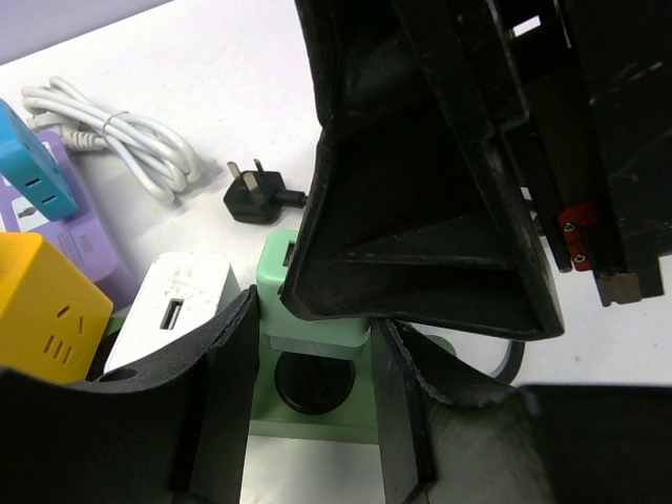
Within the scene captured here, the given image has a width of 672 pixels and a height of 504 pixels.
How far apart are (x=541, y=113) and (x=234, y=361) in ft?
0.288

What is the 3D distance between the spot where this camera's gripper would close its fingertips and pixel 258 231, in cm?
13.9

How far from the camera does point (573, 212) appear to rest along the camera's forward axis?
0.248ft

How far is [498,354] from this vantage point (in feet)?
0.726

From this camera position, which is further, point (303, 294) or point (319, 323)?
point (319, 323)

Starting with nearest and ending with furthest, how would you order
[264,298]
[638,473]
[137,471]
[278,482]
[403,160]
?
[638,473]
[137,471]
[403,160]
[264,298]
[278,482]

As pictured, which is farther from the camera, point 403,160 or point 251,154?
point 251,154

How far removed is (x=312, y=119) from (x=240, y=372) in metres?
0.276

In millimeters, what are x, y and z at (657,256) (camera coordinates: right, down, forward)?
(54, 0, 68)

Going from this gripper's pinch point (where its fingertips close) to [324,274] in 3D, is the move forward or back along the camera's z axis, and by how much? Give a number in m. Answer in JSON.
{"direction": "back", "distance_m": 0.036}

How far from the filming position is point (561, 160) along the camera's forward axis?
0.070 m

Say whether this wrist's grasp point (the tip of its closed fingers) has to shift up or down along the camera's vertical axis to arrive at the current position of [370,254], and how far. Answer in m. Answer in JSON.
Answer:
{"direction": "up", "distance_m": 0.018}

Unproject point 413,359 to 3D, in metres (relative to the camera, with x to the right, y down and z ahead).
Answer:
(0.017, 0.022, 0.087)

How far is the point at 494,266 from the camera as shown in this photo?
0.082 metres

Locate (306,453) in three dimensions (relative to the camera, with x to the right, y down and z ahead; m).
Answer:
(-0.014, 0.095, 0.196)

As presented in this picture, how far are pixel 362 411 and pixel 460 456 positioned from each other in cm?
13.0

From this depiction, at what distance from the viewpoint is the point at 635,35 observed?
0.047 metres

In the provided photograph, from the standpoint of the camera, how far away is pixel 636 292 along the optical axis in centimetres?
7.4

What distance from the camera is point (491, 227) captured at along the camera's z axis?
8.3 cm

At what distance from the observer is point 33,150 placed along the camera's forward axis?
0.221 m

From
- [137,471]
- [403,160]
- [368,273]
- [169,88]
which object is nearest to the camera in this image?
[137,471]

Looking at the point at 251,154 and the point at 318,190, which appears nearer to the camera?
the point at 318,190

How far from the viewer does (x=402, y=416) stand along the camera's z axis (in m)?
0.084

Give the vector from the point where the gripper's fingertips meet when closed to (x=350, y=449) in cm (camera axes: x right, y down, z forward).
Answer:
(1.3, 7.6, 4.6)

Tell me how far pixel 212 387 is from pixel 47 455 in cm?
4.6

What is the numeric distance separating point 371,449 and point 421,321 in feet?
0.379

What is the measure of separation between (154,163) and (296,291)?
0.217 meters
